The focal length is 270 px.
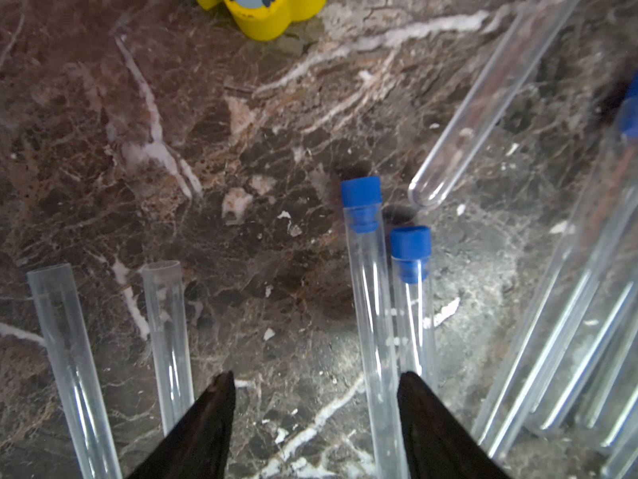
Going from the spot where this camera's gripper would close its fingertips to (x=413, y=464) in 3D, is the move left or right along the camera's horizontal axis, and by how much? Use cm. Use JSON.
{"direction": "right", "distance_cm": 3.2}

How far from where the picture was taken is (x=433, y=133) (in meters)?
0.11

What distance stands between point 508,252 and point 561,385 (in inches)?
2.44

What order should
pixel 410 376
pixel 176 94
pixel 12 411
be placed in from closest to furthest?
pixel 410 376 → pixel 176 94 → pixel 12 411

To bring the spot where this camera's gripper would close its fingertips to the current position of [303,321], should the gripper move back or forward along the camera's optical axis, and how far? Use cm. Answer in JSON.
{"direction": "forward", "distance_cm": 3.0}

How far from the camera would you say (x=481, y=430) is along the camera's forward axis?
129 mm

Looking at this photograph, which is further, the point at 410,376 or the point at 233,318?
the point at 233,318

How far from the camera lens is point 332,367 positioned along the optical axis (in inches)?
5.09

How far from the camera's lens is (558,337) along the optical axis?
11.9 cm

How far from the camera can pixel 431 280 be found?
118 millimetres

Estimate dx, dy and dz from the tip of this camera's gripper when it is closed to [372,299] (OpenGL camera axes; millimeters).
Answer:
(25, 24, -21)

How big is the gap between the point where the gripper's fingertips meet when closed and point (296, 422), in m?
0.05

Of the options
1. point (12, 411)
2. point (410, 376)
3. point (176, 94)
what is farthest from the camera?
point (12, 411)

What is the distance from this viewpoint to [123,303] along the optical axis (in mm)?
131

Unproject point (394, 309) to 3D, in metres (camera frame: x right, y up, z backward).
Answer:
(0.033, -0.028, -0.119)

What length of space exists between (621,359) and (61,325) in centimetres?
25.7

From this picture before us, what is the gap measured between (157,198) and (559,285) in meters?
0.18

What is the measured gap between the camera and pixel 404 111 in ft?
0.36

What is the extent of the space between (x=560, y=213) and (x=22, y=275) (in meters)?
0.25

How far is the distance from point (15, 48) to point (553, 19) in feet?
0.74

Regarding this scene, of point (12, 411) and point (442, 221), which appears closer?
point (442, 221)

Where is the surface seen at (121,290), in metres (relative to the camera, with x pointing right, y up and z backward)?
(-0.098, -0.024, -0.131)

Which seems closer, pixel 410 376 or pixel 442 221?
pixel 410 376

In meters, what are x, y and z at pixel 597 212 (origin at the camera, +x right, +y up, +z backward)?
(0.112, 0.010, -0.110)

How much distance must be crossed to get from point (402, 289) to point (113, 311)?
5.53 inches

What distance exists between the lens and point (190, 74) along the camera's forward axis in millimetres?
112

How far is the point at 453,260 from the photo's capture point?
11.8 cm
